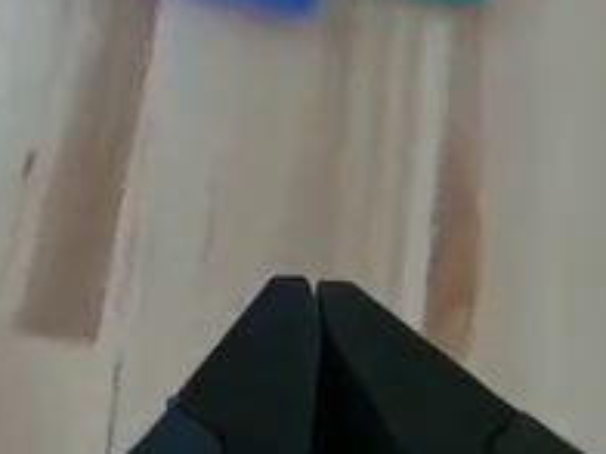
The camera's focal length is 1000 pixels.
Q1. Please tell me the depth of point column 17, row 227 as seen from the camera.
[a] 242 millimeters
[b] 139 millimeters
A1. a

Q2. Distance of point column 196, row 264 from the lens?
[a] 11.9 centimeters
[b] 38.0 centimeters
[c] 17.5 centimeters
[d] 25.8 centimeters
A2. d

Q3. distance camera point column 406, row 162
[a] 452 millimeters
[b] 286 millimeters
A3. b

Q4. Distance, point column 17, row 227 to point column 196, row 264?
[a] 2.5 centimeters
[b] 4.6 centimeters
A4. b

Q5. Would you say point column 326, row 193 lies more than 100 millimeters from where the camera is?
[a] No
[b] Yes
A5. b

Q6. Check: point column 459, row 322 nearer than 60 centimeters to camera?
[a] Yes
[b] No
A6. a

